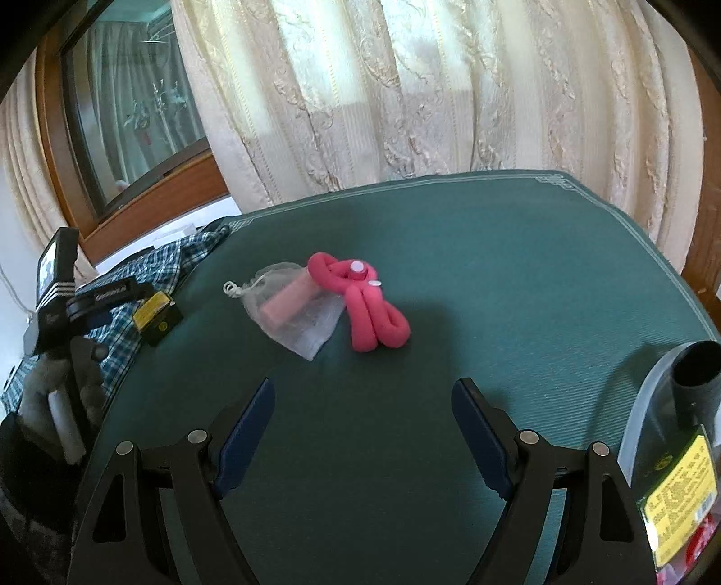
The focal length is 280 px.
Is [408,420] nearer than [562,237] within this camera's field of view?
Yes

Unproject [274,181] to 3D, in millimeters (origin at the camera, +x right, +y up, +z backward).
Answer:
(-184, 264, -523)

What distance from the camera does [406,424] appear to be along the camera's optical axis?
0.169 metres

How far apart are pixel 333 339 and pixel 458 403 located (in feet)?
0.493

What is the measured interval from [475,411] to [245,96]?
58.5 centimetres

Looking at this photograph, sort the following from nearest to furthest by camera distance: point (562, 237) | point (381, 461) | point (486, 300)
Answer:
point (381, 461) < point (486, 300) < point (562, 237)

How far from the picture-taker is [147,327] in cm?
27.4

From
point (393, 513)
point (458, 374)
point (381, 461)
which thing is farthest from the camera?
point (458, 374)

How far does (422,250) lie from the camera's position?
310 millimetres

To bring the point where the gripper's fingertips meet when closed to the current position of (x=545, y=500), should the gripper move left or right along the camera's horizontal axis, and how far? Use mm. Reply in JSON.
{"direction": "right", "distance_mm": 44}

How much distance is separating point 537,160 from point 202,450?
0.660m

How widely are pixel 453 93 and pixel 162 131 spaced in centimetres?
208.1

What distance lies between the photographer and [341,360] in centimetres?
22.0

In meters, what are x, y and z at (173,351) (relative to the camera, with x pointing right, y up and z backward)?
(-0.227, -0.055, -0.276)

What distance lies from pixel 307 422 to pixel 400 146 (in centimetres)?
48.3

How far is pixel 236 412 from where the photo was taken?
81 millimetres

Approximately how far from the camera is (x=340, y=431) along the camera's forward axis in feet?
0.575

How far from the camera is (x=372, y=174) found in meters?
0.511

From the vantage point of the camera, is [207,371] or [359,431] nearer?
[359,431]

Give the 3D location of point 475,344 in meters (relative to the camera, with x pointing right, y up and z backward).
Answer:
(0.088, -0.030, -0.202)

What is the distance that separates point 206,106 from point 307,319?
1.676ft

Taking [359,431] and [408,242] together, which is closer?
[359,431]

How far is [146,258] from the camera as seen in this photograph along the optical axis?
0.481 m

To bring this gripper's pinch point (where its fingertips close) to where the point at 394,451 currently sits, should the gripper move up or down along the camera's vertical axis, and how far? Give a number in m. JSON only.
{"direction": "down", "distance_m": 0.054}

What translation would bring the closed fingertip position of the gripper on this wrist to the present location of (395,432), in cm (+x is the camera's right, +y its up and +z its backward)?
(2.1, -4.5, -3.7)

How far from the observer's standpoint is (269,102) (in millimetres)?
392

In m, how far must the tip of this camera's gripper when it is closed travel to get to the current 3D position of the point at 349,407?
0.069
